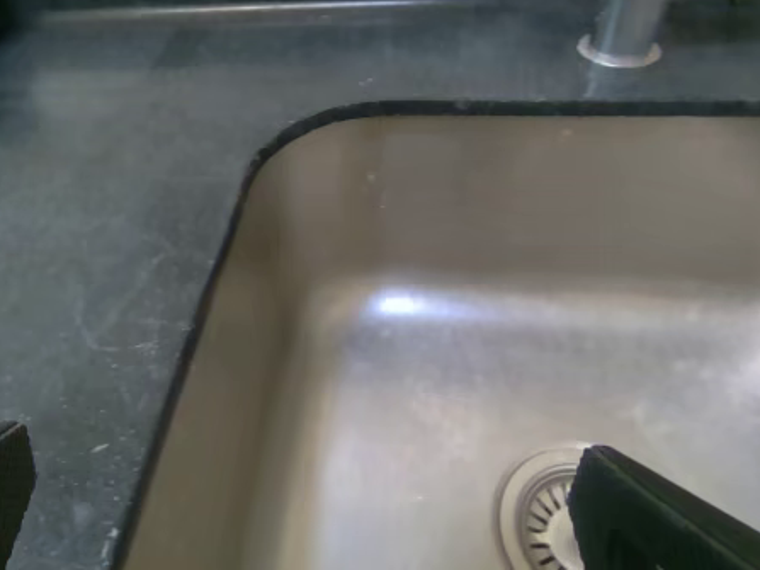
Relative move from jaws to the drain located at x=536, y=536?

right 14.7 cm, then down 24.3 cm, then forward 16.4 cm

